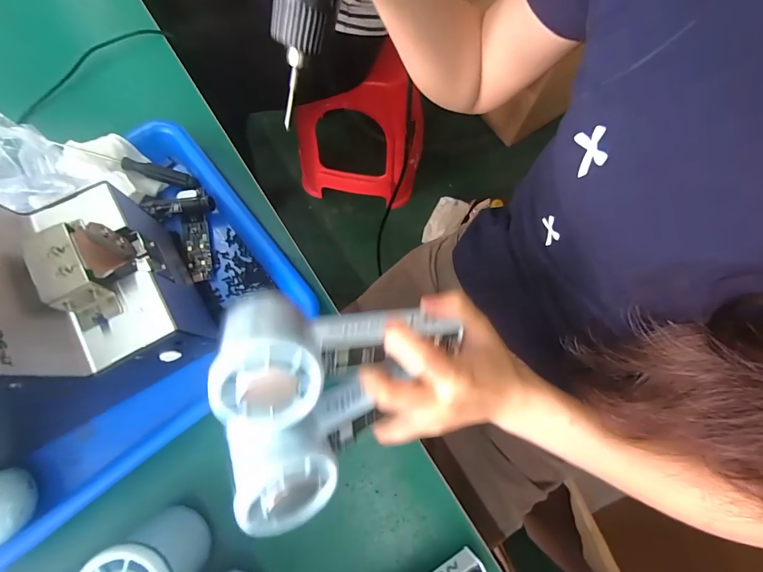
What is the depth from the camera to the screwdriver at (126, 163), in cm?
30.6
